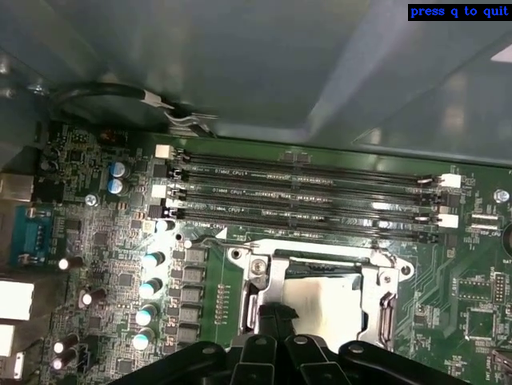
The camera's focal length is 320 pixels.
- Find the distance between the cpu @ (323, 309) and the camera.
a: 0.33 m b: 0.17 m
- b
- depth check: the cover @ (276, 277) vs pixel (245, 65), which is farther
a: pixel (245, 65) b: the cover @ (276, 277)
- b
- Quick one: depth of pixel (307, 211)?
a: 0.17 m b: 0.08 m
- a
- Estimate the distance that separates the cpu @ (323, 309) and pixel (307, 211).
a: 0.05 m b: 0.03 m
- a
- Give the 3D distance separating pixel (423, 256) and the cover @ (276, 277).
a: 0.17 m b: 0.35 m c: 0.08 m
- c
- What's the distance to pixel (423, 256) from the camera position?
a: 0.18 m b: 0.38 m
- a
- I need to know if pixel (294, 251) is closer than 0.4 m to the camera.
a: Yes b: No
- a
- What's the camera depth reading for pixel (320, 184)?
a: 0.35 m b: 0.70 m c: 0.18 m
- c
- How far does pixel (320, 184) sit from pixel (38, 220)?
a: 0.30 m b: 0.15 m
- b
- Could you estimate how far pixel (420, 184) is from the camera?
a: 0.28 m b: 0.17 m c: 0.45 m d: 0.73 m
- b
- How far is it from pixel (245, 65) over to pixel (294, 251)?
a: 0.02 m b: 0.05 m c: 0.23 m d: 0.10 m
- d
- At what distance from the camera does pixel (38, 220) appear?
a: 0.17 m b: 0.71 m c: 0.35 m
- a
